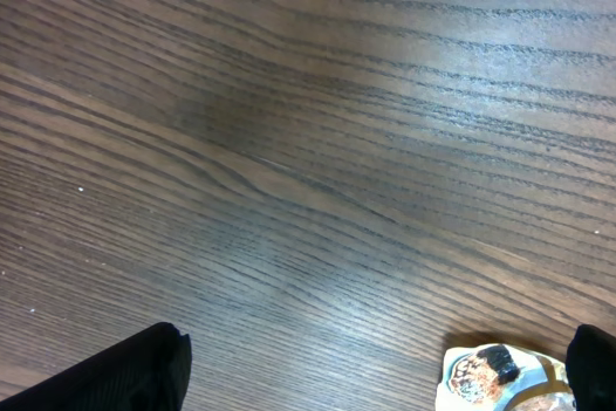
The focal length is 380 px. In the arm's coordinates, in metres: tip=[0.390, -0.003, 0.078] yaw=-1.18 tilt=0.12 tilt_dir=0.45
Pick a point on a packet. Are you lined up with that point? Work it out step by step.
Packet: at (502, 385)
Going straight down, the gripper lands at: (365, 224)
Error right in the image ≈ 0.071 m
Error up in the image ≈ -0.084 m
Image right, in the arm's axes = (cos(yaw), sin(yaw)) = (cos(-1.18), sin(-1.18)) = (0.381, -0.925)
Image up, in the arm's axes = (-sin(yaw), cos(yaw)) = (0.925, 0.381)
Move = error right · image right + error up · image up = 0.071 · (0.381, -0.925) + (-0.084) · (0.925, 0.381) = (-0.051, -0.098) m
Goal = tip + move = (0.390, -0.003) + (-0.051, -0.098) = (0.339, -0.101) m
Distance to move = √((-0.051)² + (-0.098)²) = 0.110 m
Lined up (within 0.02 m)? 0.110 ≥ 0.02, so no
